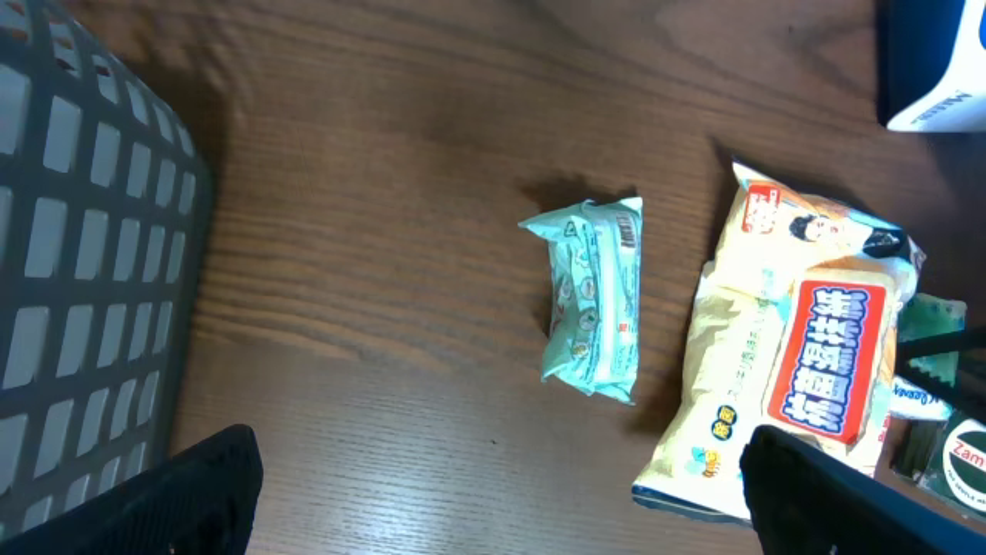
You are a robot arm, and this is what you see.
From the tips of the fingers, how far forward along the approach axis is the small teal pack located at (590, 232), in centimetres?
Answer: The small teal pack located at (590, 232): 19.3 centimetres.
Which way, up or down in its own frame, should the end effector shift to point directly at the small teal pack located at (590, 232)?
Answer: Move down.
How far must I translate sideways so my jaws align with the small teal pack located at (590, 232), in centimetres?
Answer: I'd say 5.3 centimetres right.
